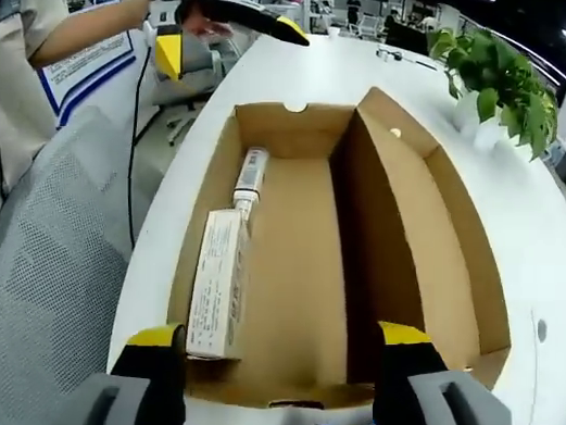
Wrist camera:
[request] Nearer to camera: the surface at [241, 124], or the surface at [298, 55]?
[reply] The surface at [241, 124].
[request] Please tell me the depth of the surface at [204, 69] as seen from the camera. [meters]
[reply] Around 1.537 m.
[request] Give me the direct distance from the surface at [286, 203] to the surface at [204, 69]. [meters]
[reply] About 1.841 m apart.
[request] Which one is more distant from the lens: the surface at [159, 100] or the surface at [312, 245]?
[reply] the surface at [159, 100]
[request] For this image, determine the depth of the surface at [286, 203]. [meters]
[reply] I'd say 0.272 m.
